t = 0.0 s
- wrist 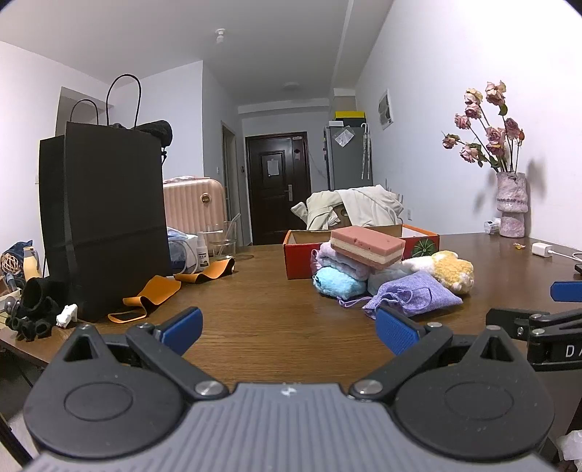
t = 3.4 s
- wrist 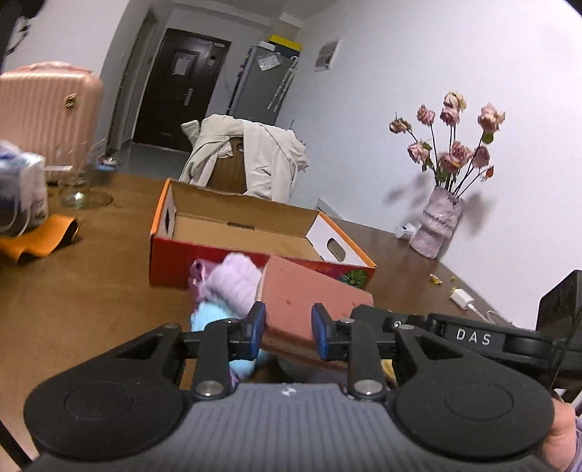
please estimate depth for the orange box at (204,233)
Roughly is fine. 48 cm
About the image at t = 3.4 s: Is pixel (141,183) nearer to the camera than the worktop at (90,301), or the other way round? the worktop at (90,301)
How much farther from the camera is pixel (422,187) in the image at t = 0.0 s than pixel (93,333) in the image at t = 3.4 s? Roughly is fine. 162 cm
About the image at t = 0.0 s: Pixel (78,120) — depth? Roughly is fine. 276 cm
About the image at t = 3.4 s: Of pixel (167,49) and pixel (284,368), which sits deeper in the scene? pixel (167,49)
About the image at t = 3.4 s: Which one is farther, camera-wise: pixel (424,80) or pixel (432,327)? pixel (424,80)
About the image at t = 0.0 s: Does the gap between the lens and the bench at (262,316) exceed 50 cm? nope
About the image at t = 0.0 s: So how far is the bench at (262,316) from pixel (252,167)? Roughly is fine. 499 cm
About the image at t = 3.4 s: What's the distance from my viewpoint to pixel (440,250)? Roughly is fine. 91 cm
